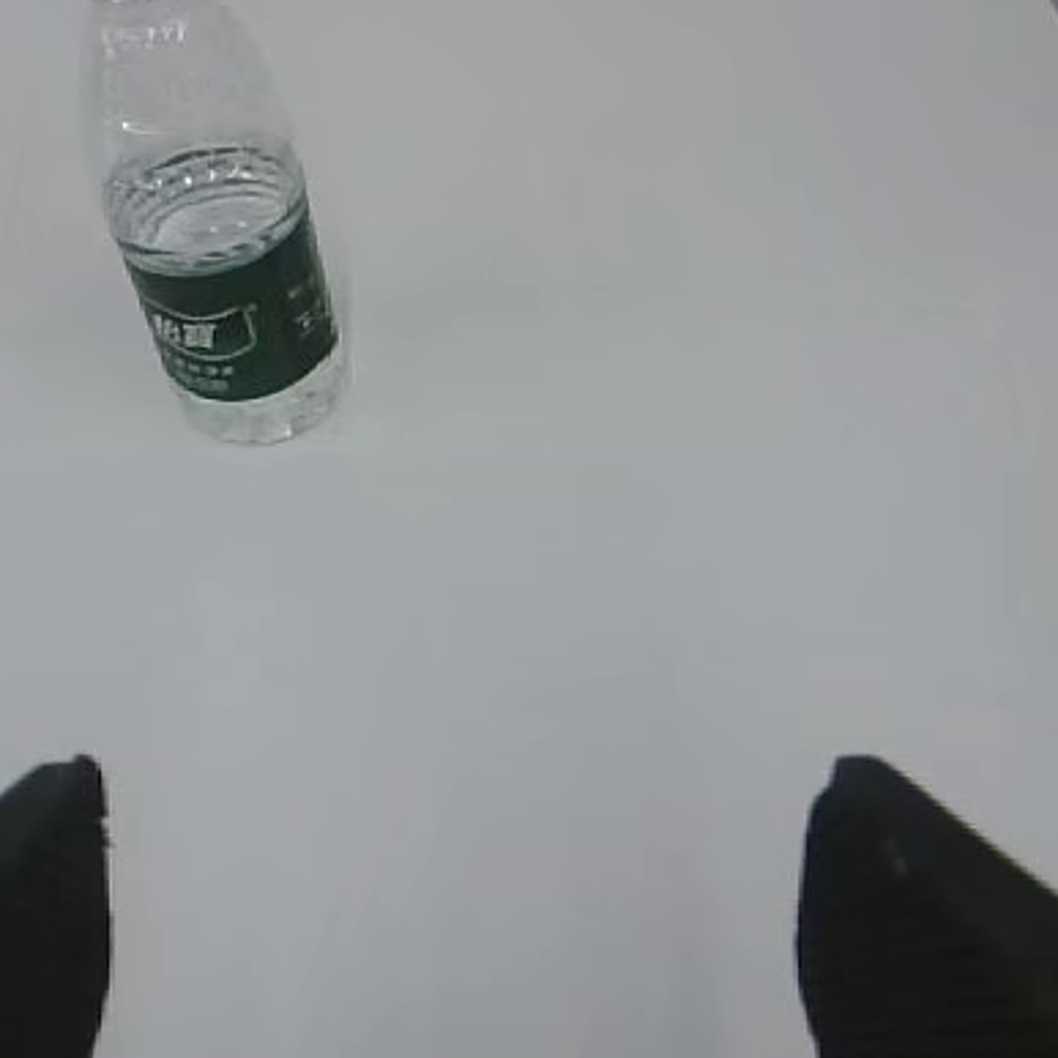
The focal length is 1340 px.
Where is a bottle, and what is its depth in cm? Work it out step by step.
Pixel: (211, 222)
Endpoints: (101, 198), (295, 148)
Size in the image = sqrt((295 - 101)^2 + (198 - 148)^2) = 200 px
Actual size ≈ 5.3 cm
Depth = focal length * actual size / size in the image = 1340 * 5.3 / 200 = 35.5 cm
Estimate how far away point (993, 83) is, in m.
0.55
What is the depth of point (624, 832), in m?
0.36
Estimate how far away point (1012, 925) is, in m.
0.09
